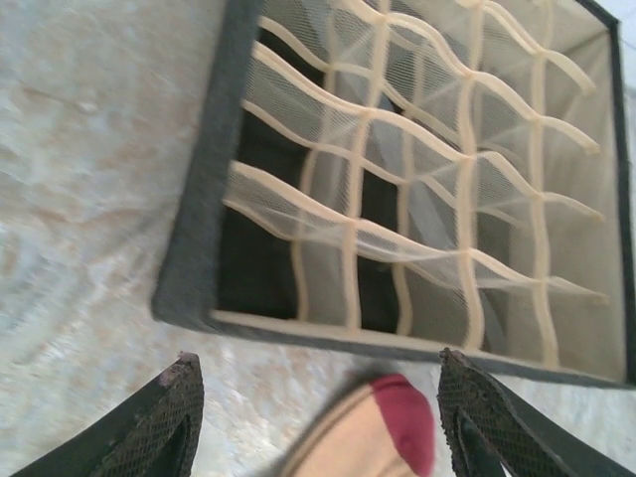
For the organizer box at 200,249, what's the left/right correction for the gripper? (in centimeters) left 4.6 cm
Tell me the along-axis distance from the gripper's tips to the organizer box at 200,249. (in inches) 2.4 in
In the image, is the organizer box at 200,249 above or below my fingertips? above
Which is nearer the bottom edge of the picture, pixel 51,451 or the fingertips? pixel 51,451
